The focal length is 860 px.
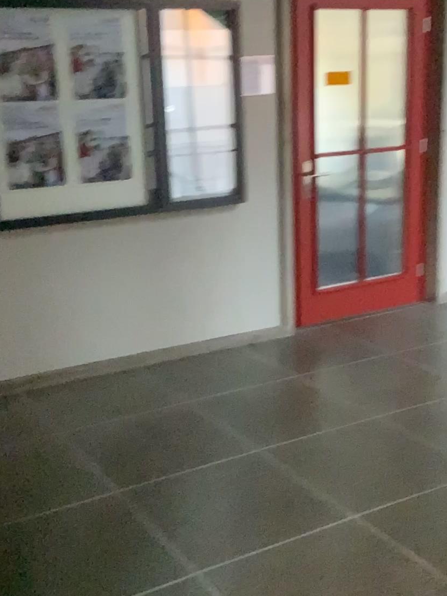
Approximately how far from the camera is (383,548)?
3.02 meters

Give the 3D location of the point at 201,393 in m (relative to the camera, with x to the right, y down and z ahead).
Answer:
(-0.11, 0.50, 4.53)

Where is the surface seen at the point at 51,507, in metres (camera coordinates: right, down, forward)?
(-0.66, 0.81, 3.37)

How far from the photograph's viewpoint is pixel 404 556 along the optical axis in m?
2.96

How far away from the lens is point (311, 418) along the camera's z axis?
4172 mm

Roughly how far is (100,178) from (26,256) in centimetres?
57

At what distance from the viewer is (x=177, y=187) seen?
492 centimetres

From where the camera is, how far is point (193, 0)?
471 centimetres

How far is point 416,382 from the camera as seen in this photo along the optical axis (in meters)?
4.58

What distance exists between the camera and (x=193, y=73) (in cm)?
481

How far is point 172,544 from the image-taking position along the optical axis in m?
3.10

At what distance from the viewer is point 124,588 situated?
9.32 feet

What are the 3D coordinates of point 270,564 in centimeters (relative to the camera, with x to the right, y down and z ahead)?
(16, 91, 295)

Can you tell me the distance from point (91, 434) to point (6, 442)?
0.38m

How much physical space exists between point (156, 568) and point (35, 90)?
8.37 feet
